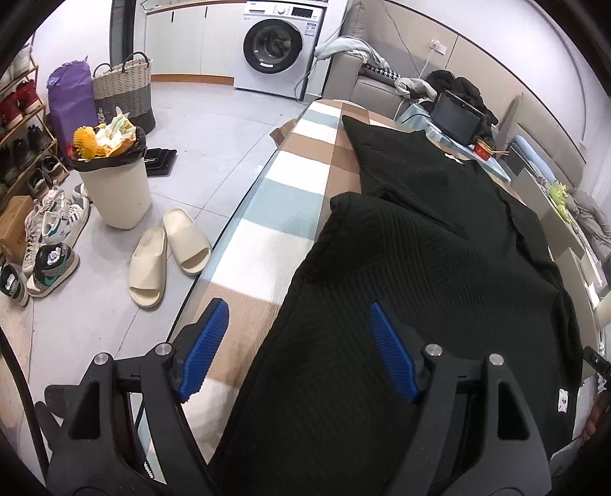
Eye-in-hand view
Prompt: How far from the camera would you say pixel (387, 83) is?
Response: 145.1 centimeters

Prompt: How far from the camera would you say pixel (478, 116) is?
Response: 85.5 centimeters

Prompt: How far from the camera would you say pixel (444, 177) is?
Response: 36.8 centimeters

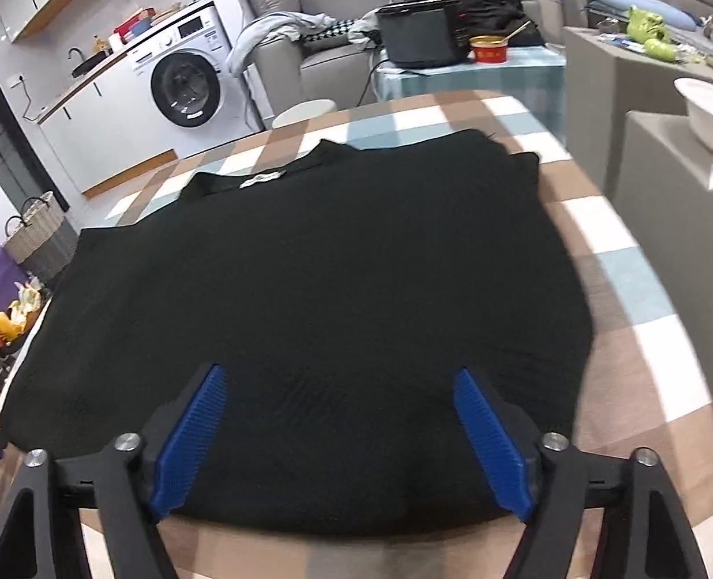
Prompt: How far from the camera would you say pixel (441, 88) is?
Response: 90.3 centimeters

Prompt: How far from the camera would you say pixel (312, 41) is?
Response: 149.1 centimeters

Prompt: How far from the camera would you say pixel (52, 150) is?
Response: 203.4 centimeters

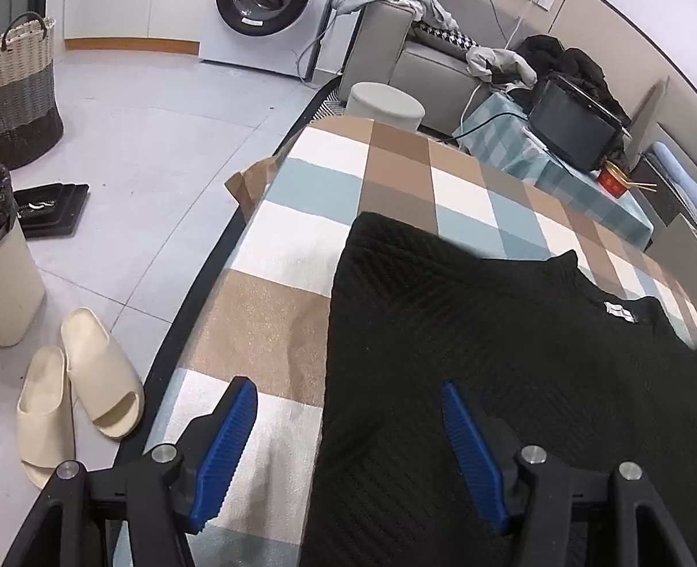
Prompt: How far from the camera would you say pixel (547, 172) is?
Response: 93.6 centimeters

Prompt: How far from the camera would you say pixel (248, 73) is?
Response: 169.4 centimeters

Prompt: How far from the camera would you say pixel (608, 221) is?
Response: 101.1 centimeters

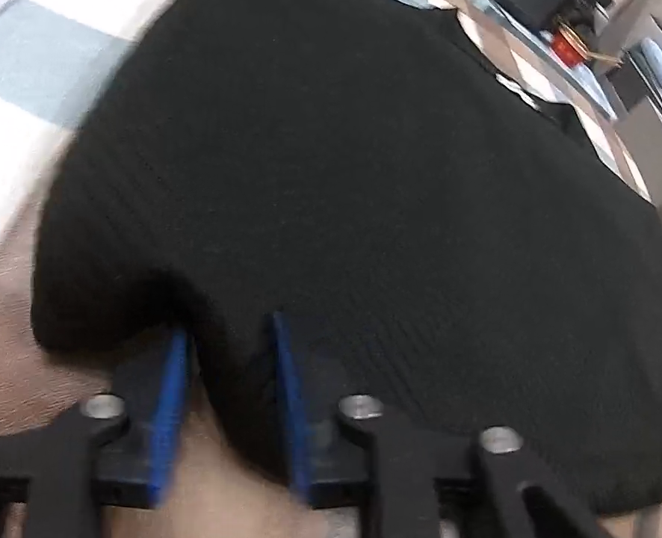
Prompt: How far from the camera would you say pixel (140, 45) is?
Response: 15.2 centimeters

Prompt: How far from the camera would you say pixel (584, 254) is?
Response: 27.0 centimeters

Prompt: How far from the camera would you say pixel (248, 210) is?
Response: 14.6 centimeters

